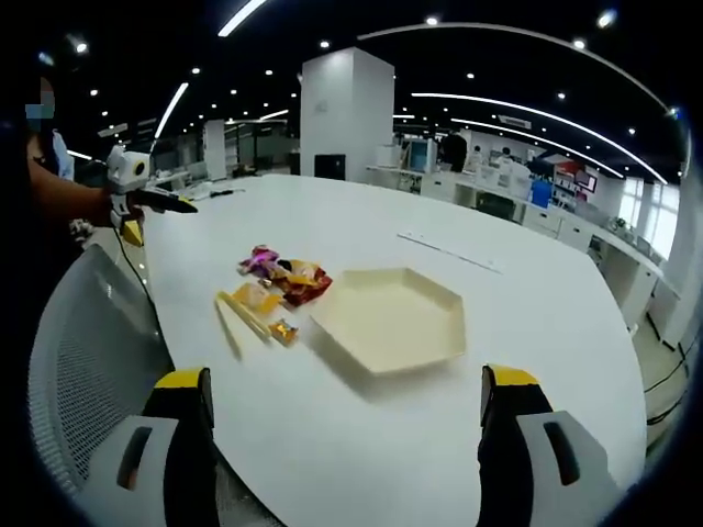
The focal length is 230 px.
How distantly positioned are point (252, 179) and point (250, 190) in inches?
21.95

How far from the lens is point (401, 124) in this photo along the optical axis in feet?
17.946

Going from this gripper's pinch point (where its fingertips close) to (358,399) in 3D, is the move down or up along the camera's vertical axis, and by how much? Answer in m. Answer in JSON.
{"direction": "down", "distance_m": 0.081}

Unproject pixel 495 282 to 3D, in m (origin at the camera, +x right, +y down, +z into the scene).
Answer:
(0.315, 0.032, 0.421)

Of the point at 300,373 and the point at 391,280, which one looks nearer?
the point at 300,373

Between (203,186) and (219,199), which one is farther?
(203,186)

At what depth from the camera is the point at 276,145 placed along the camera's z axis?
18.082 ft

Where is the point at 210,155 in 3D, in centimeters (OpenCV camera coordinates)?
(-357.4, -293.6, 476.4)

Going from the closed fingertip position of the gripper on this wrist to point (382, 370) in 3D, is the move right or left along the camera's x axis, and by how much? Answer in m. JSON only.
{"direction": "right", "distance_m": 0.024}

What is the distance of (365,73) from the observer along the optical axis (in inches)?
90.55

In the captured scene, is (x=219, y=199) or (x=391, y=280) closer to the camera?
(x=391, y=280)

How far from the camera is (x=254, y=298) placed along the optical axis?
1.056 ft

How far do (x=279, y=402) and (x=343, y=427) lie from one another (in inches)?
2.77

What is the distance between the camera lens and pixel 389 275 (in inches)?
15.31

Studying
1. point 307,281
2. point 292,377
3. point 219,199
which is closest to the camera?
point 292,377

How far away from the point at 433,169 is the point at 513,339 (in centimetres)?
248.1

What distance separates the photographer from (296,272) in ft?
1.219

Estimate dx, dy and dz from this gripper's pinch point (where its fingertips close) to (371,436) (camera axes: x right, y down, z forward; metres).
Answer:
(0.011, 0.103, 0.048)

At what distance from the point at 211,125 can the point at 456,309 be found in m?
6.712

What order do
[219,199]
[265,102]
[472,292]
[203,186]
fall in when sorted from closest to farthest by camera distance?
[472,292] < [219,199] < [203,186] < [265,102]

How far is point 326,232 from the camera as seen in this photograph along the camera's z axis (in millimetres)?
623

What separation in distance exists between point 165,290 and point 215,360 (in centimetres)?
23.7

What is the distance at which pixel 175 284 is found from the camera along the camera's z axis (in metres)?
0.372

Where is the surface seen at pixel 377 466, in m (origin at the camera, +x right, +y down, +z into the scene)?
(0.026, 0.174, 0.147)

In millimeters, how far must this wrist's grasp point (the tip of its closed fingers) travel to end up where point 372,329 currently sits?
177

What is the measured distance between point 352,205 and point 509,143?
6.413m

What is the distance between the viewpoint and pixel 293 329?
0.946 ft
